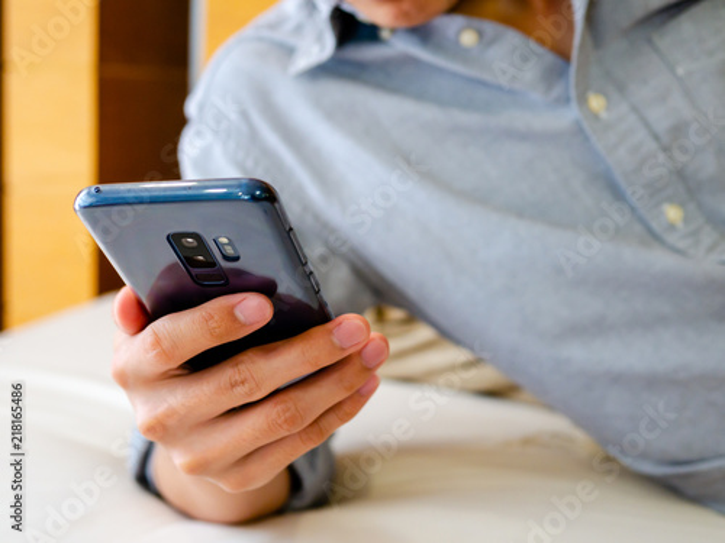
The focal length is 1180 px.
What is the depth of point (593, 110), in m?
0.577
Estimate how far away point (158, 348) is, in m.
0.458
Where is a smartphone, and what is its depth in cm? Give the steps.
Position in the image: (205, 251)
Edges: (77, 196), (329, 312)
Span in the image = sqrt((329 - 77)**2 + (312 - 196)**2) = 277 px
Real span ~ 10.2 cm
Depth = focal length * real span / span in the image = 1180 * 10.2 / 277 = 43.5 cm
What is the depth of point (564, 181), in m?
0.587
